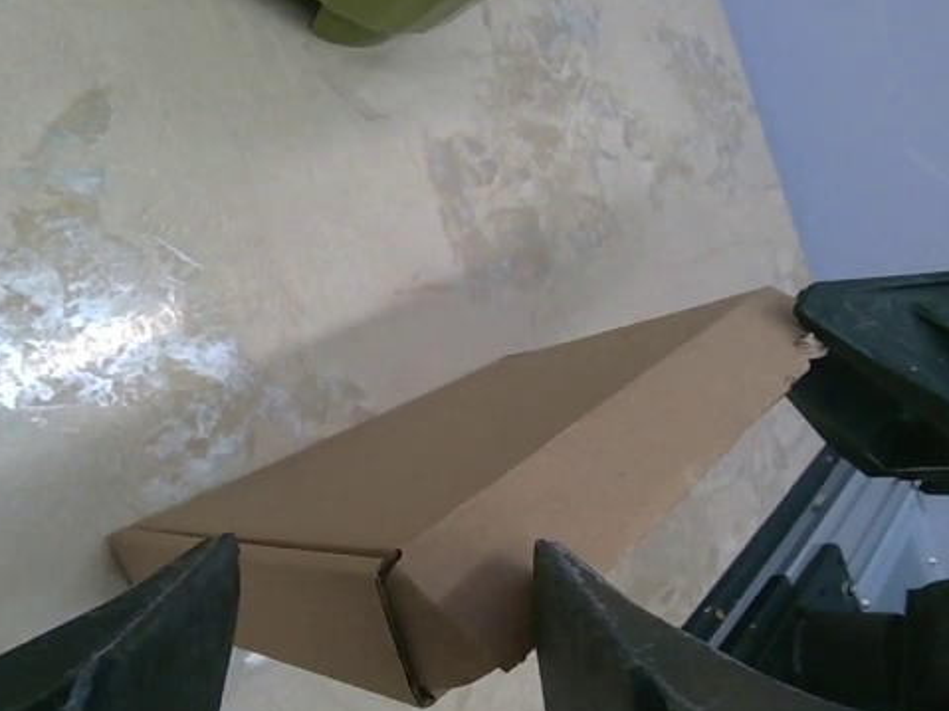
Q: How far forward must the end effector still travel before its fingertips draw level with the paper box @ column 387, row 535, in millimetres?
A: 8 millimetres
